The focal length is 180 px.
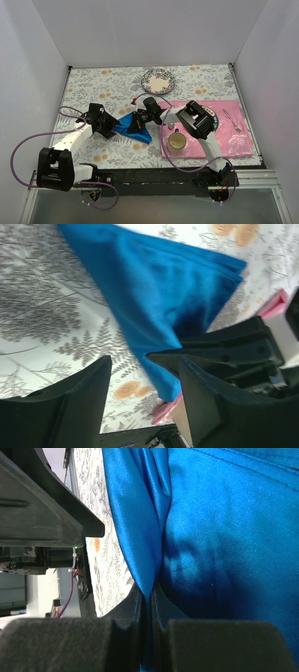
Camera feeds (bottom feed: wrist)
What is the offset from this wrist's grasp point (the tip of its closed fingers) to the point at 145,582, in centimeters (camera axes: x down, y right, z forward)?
(-0.6, -0.1, -3.3)

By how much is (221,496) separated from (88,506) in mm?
290

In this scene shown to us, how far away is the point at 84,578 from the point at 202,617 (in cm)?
29.4

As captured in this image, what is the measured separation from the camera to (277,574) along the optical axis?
7.8cm

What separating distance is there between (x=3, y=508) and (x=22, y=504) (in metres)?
0.01

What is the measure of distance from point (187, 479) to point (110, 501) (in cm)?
5.4

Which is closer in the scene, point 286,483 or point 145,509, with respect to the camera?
point 286,483

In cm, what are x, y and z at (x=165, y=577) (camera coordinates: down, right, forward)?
(1.2, 1.3, 14.1)

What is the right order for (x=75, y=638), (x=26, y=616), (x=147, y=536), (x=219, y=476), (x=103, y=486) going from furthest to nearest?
(x=26, y=616) → (x=103, y=486) → (x=147, y=536) → (x=219, y=476) → (x=75, y=638)

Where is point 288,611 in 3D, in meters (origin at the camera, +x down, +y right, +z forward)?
(0.021, 0.057, 0.075)

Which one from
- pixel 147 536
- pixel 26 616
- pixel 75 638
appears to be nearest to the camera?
pixel 75 638

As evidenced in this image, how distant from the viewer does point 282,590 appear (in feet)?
0.25

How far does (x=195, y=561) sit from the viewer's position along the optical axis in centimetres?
11.8

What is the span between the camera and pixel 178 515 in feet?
0.42

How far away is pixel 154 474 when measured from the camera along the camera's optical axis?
0.13 meters

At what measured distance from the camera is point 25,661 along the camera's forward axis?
0.03 m

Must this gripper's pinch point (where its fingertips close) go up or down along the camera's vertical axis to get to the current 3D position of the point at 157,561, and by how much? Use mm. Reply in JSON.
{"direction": "up", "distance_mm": 19}

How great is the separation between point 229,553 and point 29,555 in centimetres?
32.8

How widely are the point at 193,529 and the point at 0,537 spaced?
11.4cm

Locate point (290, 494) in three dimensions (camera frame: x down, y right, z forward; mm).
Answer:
(-28, 57, 74)

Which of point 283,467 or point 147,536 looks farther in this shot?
point 147,536

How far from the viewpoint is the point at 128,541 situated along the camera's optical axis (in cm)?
11.9

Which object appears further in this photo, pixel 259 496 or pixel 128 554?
pixel 128 554

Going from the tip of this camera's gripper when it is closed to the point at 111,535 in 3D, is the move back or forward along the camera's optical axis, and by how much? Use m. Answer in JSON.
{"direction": "forward", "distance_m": 0.094}

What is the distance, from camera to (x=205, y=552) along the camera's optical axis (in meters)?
0.11

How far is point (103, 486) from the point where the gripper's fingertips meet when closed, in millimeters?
187

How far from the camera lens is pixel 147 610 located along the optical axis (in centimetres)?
10.8
